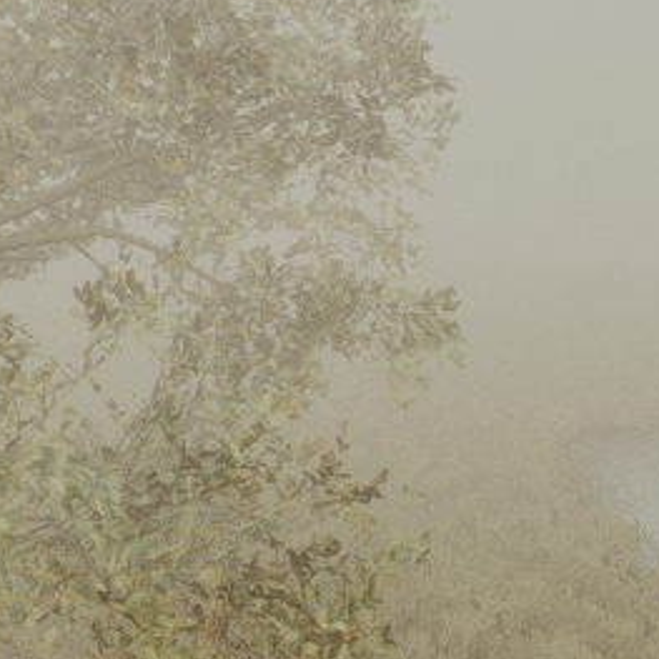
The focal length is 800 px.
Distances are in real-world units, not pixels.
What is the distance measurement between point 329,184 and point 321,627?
5.68 meters

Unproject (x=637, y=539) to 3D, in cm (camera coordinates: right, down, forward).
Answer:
(505, 335, 1358)

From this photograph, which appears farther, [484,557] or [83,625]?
[484,557]

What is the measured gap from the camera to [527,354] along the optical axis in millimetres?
25401

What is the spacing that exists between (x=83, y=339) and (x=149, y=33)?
22.4 meters

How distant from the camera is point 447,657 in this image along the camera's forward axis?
1124 cm

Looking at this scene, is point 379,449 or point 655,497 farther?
point 379,449

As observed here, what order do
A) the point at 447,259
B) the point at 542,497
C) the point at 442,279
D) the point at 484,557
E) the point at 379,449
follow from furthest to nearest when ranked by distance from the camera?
the point at 447,259 > the point at 442,279 > the point at 379,449 > the point at 542,497 > the point at 484,557

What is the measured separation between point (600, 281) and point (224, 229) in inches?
1358

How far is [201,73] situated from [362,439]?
13.1m

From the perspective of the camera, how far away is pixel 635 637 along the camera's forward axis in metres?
11.4

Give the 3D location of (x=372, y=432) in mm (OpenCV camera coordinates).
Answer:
(999, 2260, 18995)

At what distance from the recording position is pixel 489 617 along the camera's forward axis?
11384mm

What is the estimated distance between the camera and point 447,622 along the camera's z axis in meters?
11.2

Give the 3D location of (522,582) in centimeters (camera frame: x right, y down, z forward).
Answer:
(285, 364, 1230)

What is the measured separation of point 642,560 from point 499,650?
388 cm

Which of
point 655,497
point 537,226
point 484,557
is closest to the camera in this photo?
point 484,557

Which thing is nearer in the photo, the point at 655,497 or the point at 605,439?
the point at 655,497
